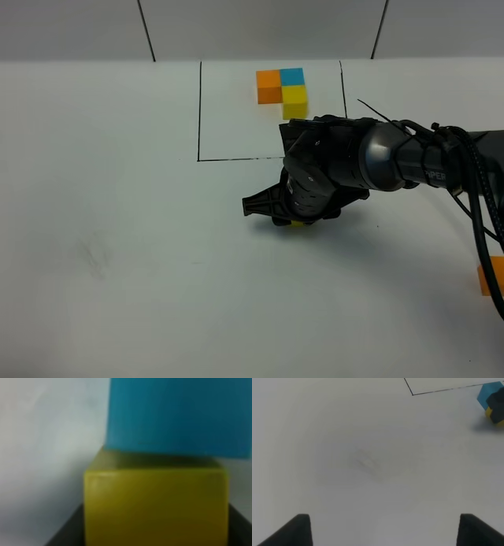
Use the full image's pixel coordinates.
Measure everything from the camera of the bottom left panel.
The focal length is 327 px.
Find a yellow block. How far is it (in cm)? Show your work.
Pixel: (156, 514)
Opposite edges: (84, 507), (227, 507)
Apparent size = 227 - 84 = 143 px
Physical size: about 4.3 cm
Depth = focal length * physical size / apparent size = 327 * 4.3 / 143 = 9.8 cm
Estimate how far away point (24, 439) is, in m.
0.13
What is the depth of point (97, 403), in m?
0.13
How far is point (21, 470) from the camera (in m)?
0.13
